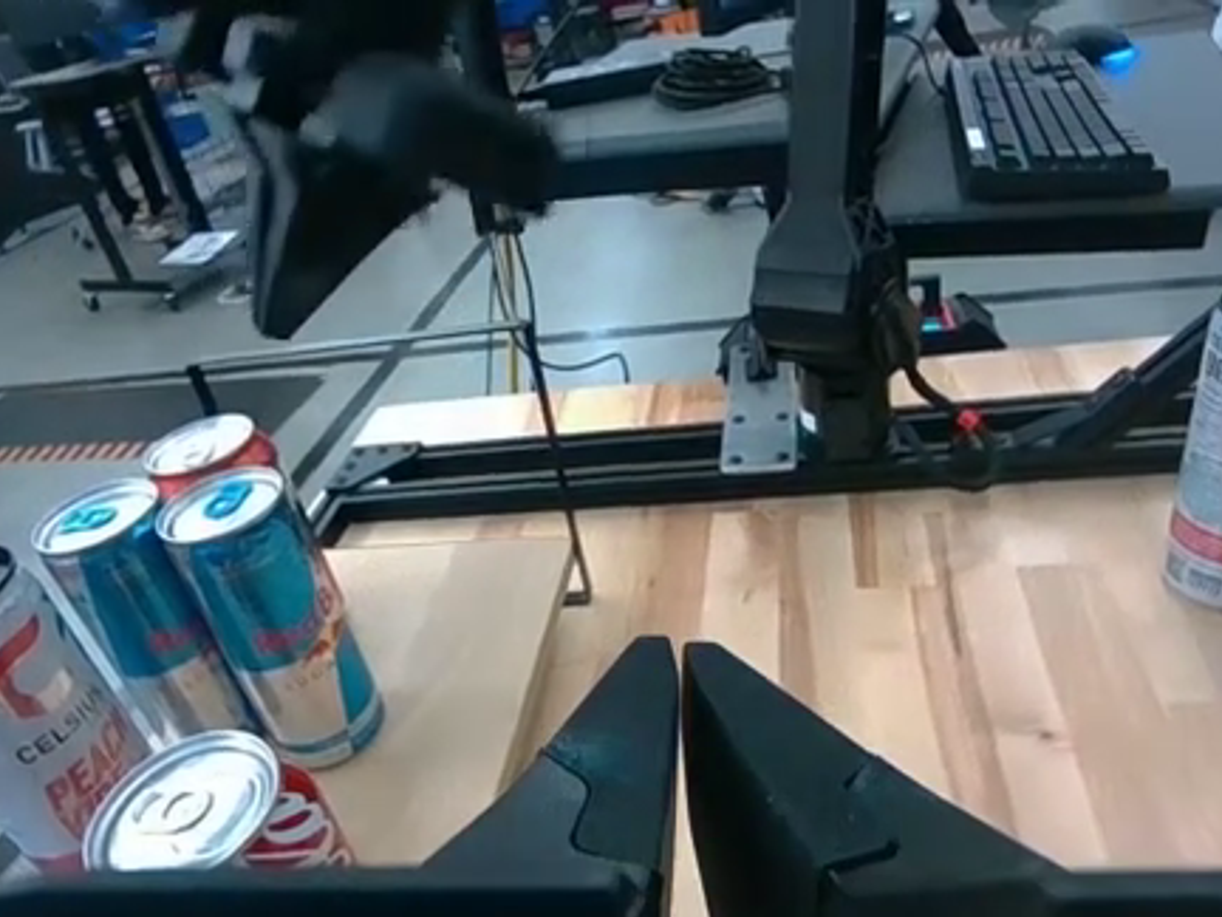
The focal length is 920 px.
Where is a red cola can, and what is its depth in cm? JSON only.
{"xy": [210, 808], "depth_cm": 25.1}
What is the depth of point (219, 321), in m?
3.722
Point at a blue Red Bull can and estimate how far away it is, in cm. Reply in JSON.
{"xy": [250, 556], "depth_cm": 35.9}
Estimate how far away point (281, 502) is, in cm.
36.7
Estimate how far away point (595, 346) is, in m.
2.947
